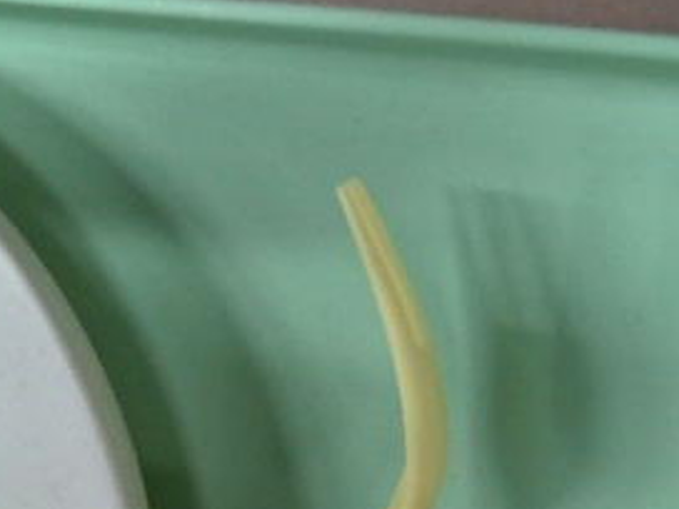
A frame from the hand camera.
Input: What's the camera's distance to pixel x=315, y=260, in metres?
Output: 0.162 m
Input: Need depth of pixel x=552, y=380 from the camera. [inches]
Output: 5.8 in
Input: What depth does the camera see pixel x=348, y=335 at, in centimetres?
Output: 16.2 cm
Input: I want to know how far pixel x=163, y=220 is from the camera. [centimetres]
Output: 17.3 cm
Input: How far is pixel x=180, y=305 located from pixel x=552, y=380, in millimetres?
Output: 67 mm
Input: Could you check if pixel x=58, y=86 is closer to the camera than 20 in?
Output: yep
